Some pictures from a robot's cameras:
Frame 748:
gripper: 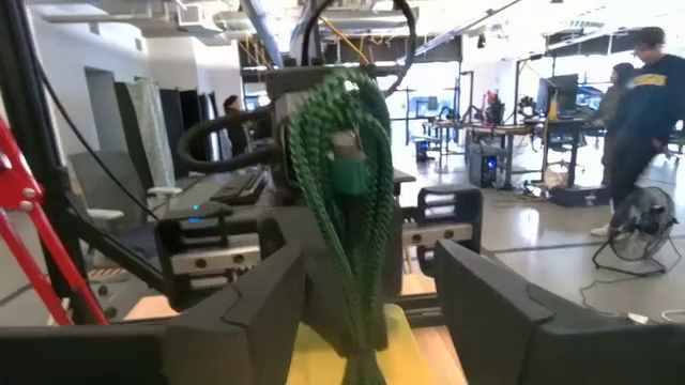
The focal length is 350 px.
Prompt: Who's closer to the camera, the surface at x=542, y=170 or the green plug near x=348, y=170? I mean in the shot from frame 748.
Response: the green plug near x=348, y=170

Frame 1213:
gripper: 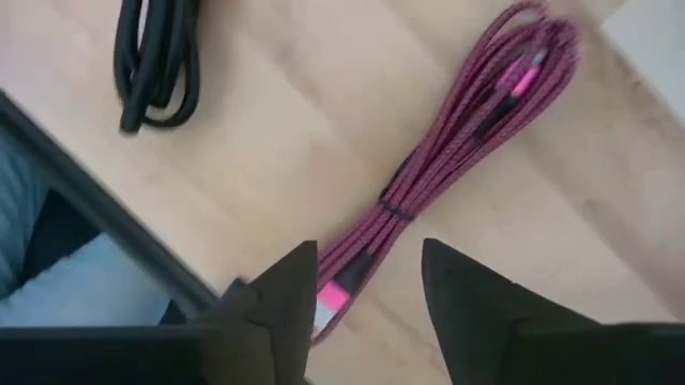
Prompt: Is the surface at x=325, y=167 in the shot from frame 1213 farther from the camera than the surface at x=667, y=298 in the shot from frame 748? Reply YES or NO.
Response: NO

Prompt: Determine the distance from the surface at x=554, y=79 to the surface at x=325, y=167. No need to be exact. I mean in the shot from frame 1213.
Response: about 0.1 m

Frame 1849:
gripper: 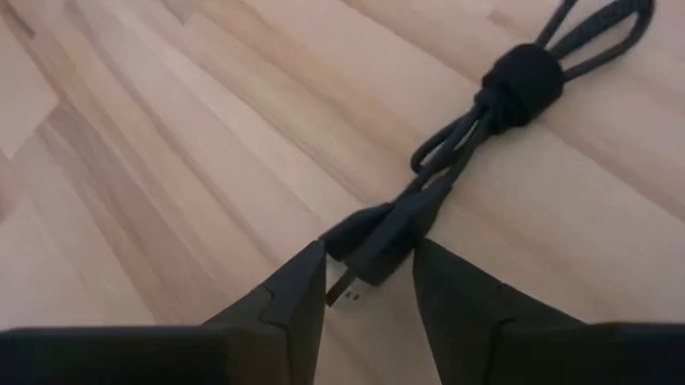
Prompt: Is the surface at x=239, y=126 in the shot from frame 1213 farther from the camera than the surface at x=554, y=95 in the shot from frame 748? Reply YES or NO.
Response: NO

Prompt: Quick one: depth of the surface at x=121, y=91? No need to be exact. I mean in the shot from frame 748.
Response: about 4.5 m

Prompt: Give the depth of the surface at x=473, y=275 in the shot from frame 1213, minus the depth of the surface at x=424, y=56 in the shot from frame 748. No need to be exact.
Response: -4.9 m

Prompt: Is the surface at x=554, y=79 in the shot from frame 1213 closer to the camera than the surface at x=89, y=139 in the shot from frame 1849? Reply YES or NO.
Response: YES

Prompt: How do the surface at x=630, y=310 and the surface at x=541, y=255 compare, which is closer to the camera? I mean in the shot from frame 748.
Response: the surface at x=630, y=310

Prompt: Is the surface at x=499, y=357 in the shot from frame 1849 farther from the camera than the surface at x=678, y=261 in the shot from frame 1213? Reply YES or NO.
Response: NO

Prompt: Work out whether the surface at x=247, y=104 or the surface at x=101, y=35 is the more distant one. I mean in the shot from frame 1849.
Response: the surface at x=101, y=35

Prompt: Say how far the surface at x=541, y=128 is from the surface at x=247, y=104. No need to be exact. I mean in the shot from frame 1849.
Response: about 0.1 m

